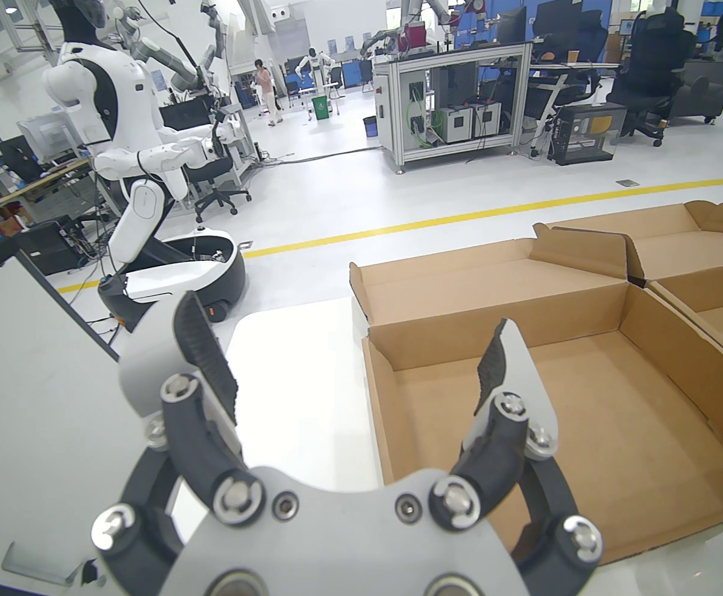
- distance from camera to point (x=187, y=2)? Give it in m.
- Close to 3.636 m.
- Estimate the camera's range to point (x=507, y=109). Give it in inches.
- Somewhere near 107.2 in.
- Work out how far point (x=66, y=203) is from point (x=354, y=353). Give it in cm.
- I'd say 391.1 cm.
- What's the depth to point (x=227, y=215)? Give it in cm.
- Depth: 270.4 cm.
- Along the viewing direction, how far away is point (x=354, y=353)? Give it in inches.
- Looks like 16.0 in.
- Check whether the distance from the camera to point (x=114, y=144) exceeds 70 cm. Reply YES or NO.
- YES.
